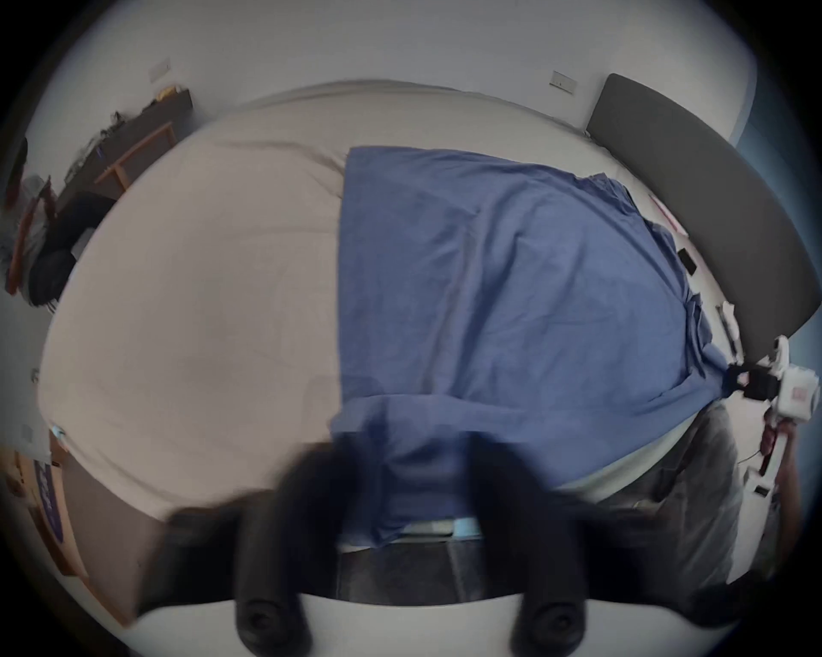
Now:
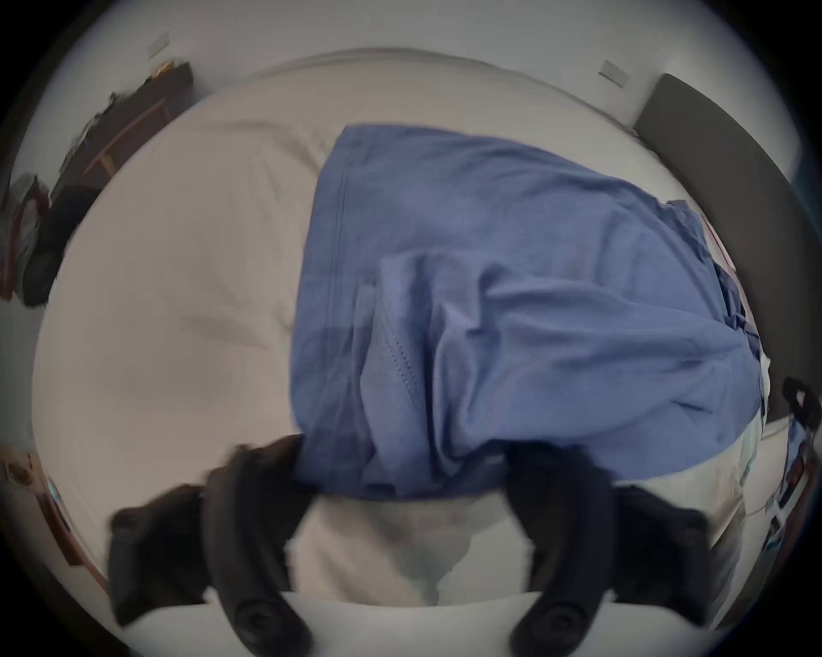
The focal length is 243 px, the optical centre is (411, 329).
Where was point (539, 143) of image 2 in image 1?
[458, 146]
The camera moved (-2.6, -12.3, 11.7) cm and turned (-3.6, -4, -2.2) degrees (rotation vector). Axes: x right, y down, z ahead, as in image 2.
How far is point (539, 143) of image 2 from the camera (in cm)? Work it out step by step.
Same point in image 1: (458, 146)
Lens distortion: too large to triangulate
Depth by eye ≈ 19.3 cm
